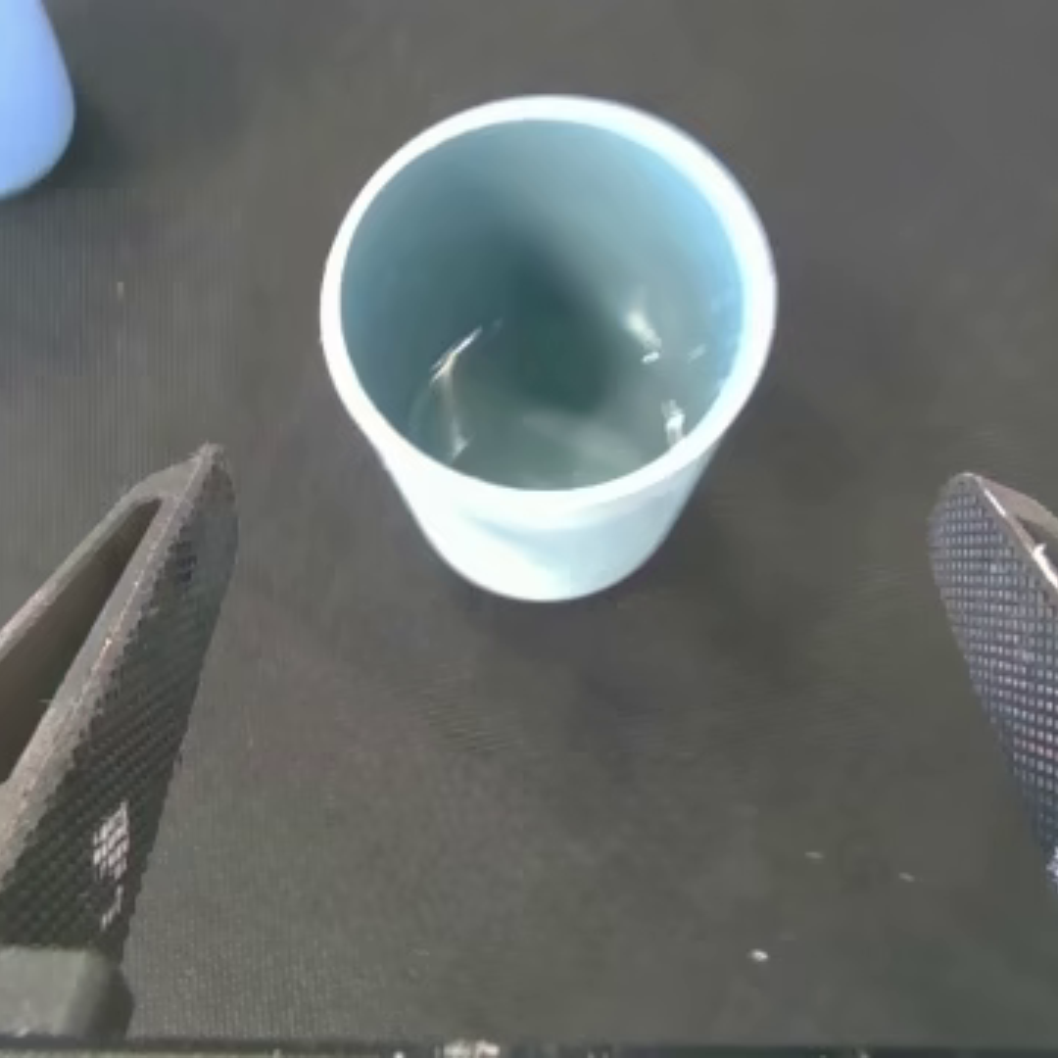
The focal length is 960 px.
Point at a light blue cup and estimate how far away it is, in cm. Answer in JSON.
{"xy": [545, 283], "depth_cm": 21.2}
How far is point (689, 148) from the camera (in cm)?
15.7
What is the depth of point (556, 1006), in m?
0.216
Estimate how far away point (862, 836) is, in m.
0.224
